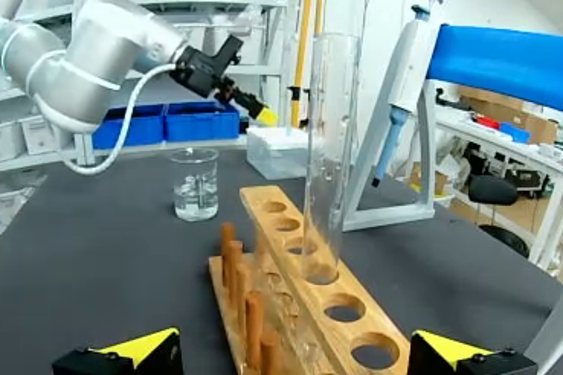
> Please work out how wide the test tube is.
2.0 centimeters.
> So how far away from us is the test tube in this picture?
12.3 centimeters.
